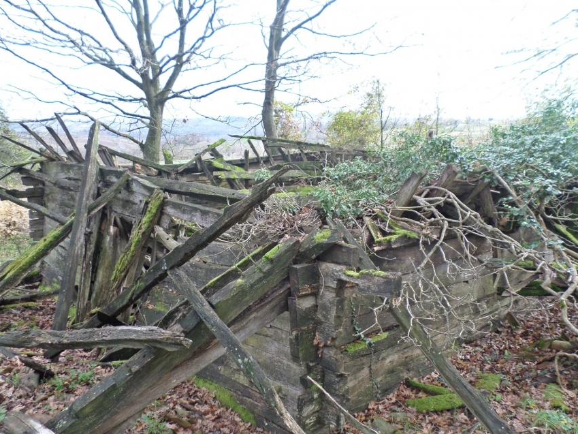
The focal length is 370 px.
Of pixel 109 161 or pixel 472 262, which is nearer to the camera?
pixel 472 262

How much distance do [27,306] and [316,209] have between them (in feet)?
23.1

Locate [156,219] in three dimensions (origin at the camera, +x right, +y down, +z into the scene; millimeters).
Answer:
(-1909, 39, 5385)

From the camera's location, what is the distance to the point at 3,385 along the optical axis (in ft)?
15.9

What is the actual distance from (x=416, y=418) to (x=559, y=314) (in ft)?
14.4

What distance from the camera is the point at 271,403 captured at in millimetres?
3055

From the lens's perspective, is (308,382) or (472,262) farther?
(472,262)

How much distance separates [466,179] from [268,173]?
325 centimetres

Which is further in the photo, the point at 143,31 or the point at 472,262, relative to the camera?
the point at 143,31

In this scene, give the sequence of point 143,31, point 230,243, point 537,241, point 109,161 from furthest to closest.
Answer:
point 143,31 → point 109,161 → point 537,241 → point 230,243

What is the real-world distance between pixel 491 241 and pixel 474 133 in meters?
11.2

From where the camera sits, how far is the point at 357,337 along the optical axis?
4.75 m

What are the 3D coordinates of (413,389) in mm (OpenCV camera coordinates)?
(1825, 2523, 5463)

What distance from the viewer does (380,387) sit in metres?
5.15

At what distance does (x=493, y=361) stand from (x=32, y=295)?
360 inches

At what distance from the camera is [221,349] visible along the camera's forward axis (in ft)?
12.4

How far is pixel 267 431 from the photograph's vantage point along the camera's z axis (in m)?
4.95

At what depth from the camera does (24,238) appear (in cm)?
1501

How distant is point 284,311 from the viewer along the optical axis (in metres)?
4.49

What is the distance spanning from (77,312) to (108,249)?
3.70 ft

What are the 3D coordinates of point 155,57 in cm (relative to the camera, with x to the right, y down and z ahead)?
(-522, -624, 1459)

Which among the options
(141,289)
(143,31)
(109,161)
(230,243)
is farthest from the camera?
(143,31)

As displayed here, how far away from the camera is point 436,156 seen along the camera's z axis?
6072mm
